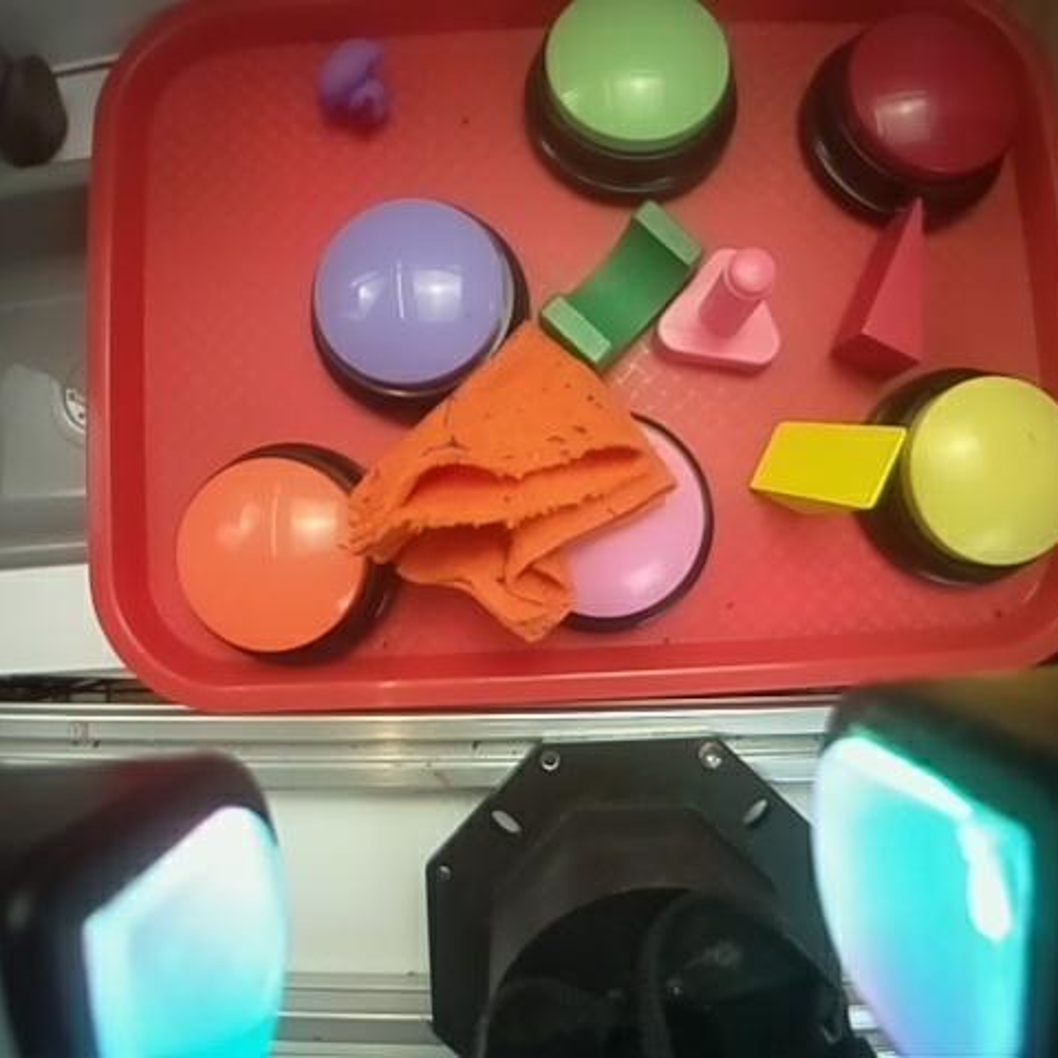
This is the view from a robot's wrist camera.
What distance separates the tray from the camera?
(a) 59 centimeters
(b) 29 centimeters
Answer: (b) 29 centimeters
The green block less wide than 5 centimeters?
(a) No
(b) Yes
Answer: (b) Yes
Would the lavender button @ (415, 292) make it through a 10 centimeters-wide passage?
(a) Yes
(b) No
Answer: (a) Yes
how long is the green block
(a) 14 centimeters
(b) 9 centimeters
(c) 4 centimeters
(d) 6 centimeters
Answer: (d) 6 centimeters
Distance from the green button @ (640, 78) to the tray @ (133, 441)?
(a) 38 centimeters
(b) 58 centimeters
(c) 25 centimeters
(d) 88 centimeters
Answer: (c) 25 centimeters
